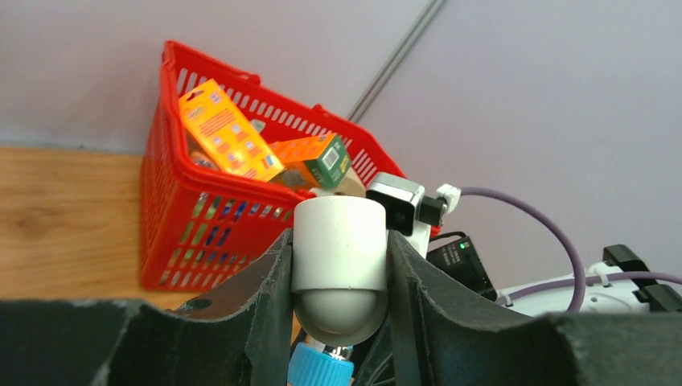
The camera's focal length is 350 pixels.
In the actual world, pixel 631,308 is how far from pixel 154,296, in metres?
0.549 metres

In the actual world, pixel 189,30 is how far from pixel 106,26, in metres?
0.121 metres

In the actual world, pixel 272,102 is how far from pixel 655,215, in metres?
0.749 metres

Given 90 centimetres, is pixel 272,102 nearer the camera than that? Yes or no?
Yes

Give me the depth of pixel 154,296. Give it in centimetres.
46.7 centimetres

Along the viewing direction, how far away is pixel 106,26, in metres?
0.505 metres

